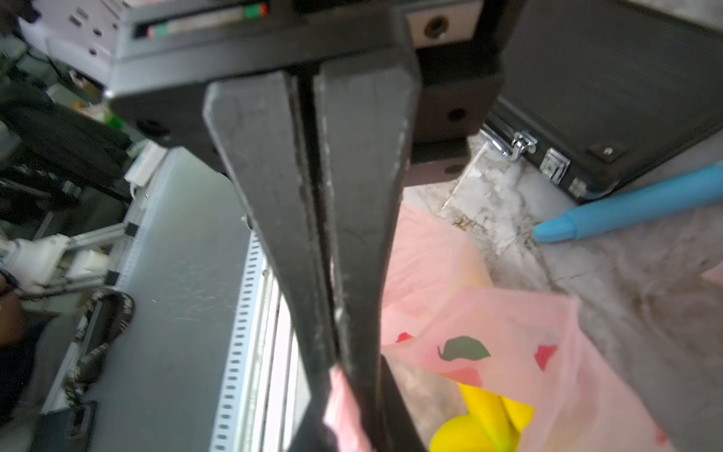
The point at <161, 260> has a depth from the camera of 560 millimetres.
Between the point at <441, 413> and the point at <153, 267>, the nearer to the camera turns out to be the point at <441, 413>.
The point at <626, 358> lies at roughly 241 millimetres from the camera.
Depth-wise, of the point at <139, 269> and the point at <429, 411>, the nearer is the point at <429, 411>.
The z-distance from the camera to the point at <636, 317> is 250 millimetres.
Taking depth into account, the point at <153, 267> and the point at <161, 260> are 23 millimetres apart.
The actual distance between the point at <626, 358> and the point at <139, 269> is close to 823 millimetres.
